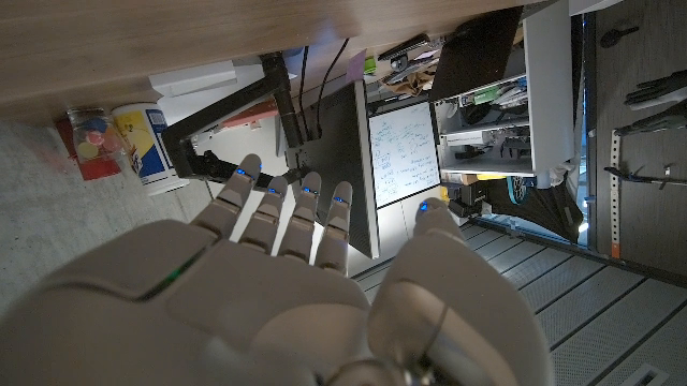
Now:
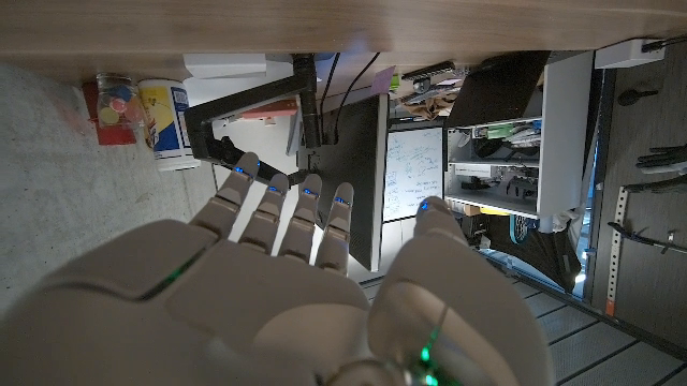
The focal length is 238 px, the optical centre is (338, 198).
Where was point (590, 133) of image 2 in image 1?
[577, 81]
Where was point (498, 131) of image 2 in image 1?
[484, 95]
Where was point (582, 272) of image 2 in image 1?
[584, 221]
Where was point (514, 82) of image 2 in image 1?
[491, 43]
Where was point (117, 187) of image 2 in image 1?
[111, 219]
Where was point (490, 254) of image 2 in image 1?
[493, 219]
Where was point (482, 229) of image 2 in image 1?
[482, 196]
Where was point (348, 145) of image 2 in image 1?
[332, 137]
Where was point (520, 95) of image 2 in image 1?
[498, 57]
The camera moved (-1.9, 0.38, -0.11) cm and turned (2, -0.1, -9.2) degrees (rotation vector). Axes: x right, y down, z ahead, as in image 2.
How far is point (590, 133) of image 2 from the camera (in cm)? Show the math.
Match in image 1: (577, 81)
Lens distortion: small, but non-square pixels can throw off triangulation
Estimated depth ~ 161.2 cm
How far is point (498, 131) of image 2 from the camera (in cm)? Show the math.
Match in image 1: (484, 95)
Lens distortion: small, but non-square pixels can throw off triangulation
Estimated depth ~ 197.9 cm
